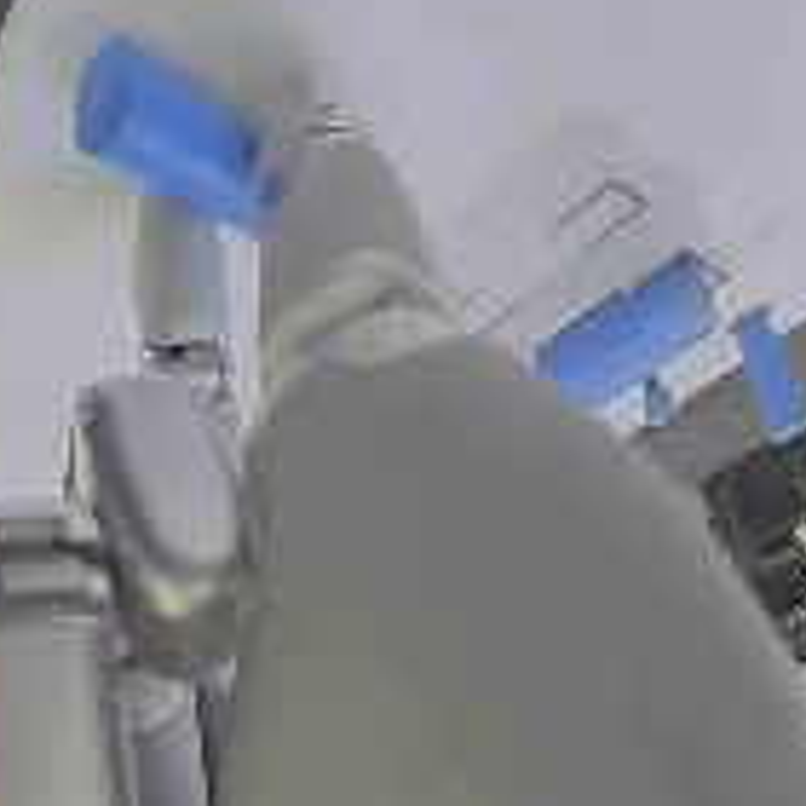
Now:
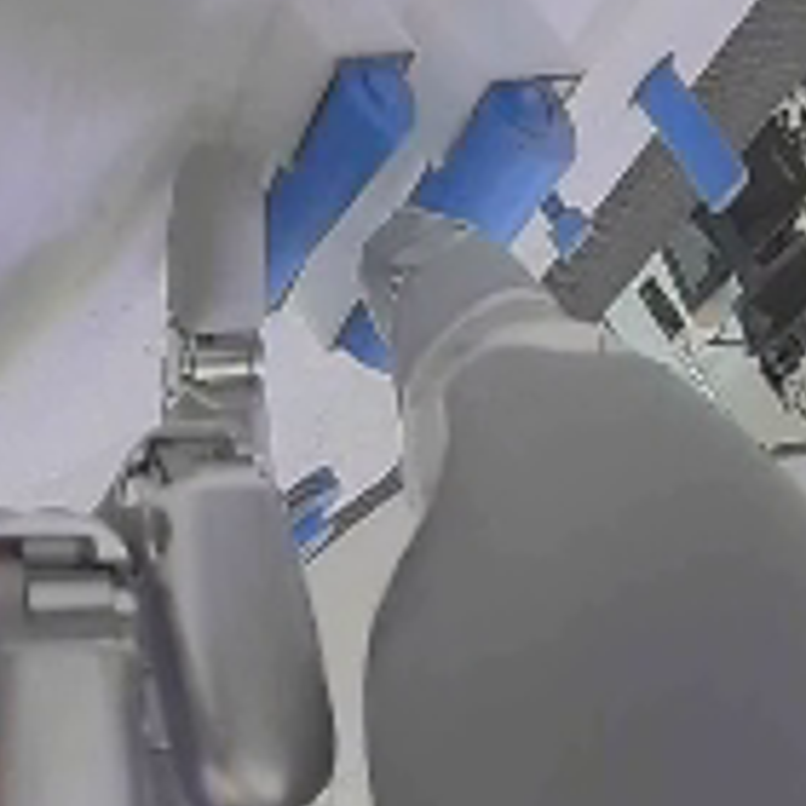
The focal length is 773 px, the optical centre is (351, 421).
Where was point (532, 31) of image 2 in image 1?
[704, 226]
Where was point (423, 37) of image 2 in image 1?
[646, 190]
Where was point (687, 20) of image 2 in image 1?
[789, 282]
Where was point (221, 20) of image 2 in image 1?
[548, 107]
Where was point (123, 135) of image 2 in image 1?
[460, 146]
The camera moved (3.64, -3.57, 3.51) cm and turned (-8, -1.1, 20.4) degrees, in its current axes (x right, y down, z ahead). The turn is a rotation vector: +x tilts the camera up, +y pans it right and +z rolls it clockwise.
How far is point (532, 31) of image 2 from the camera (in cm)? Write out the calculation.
In image 1: (704, 226)
Lens distortion: too large to triangulate
Depth: about 14.5 cm
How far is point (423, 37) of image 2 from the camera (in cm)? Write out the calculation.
In image 1: (646, 190)
Lens distortion: too large to triangulate
Depth: about 12.4 cm
